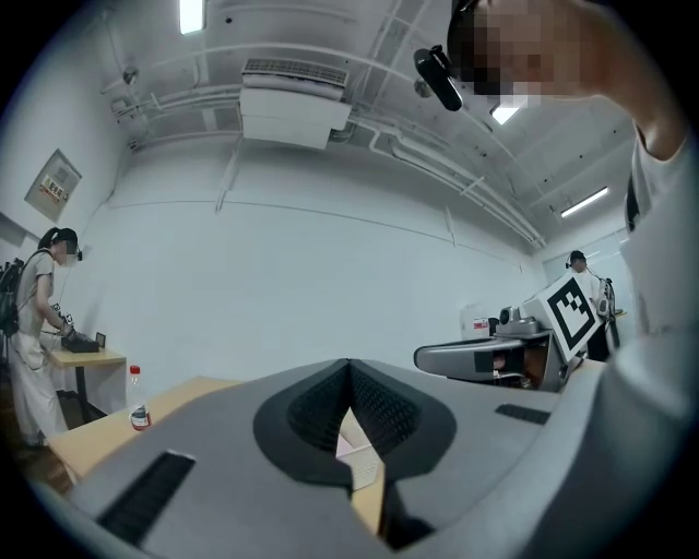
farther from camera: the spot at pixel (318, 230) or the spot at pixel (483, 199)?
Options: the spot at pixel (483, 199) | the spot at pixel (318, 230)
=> the spot at pixel (483, 199)
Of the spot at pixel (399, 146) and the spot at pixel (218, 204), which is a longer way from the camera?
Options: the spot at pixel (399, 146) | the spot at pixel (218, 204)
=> the spot at pixel (399, 146)
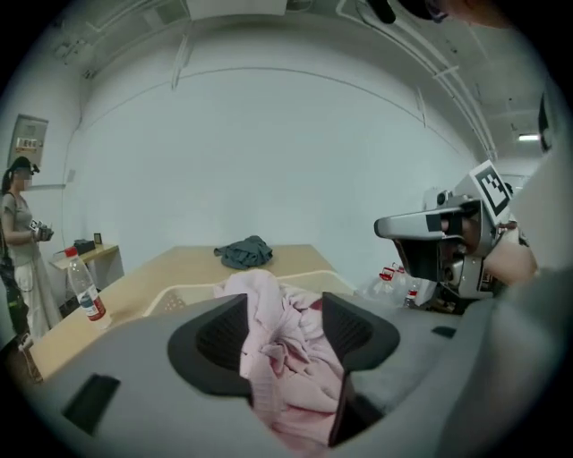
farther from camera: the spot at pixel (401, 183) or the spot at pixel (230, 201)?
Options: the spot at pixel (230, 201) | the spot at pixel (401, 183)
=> the spot at pixel (401, 183)
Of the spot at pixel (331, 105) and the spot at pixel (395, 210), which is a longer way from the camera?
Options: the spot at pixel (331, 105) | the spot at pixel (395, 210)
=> the spot at pixel (395, 210)
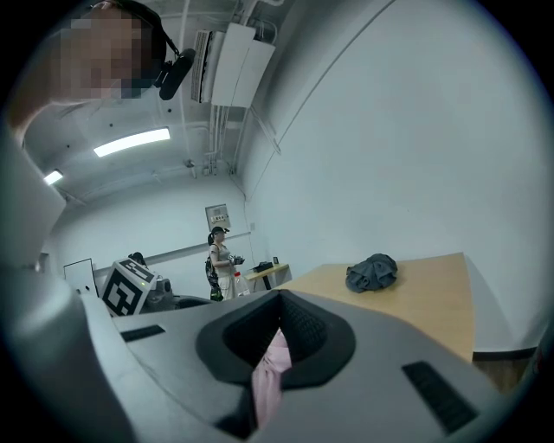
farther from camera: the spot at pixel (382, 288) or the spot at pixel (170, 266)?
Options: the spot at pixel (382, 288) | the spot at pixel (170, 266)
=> the spot at pixel (170, 266)
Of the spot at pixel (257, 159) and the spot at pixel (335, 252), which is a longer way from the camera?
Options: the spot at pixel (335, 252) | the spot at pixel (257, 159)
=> the spot at pixel (257, 159)
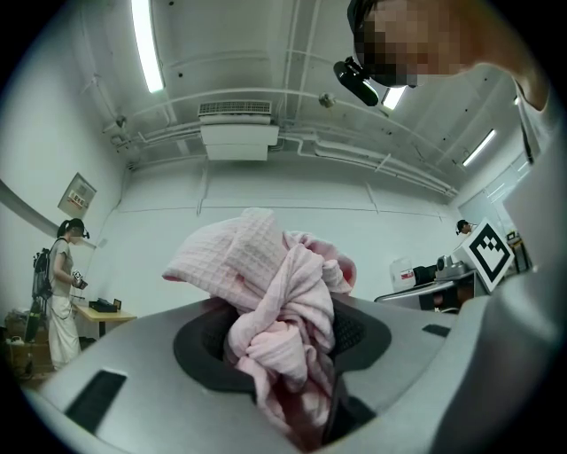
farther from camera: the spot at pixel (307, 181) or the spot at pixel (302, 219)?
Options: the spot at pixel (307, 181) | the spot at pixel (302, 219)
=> the spot at pixel (307, 181)
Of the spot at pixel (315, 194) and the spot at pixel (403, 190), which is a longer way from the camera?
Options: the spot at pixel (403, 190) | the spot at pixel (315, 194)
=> the spot at pixel (403, 190)
